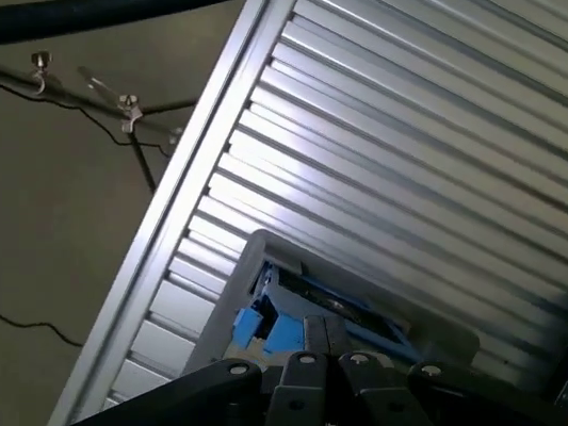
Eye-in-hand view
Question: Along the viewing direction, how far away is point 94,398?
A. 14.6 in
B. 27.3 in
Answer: A. 14.6 in

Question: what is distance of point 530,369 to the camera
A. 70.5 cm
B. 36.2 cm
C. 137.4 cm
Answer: B. 36.2 cm

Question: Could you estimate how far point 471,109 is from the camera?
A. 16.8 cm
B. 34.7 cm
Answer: B. 34.7 cm

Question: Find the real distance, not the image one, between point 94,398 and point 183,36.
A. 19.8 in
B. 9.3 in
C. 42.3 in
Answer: C. 42.3 in

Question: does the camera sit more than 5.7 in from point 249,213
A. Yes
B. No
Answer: A. Yes

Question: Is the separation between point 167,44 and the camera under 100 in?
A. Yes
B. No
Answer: A. Yes

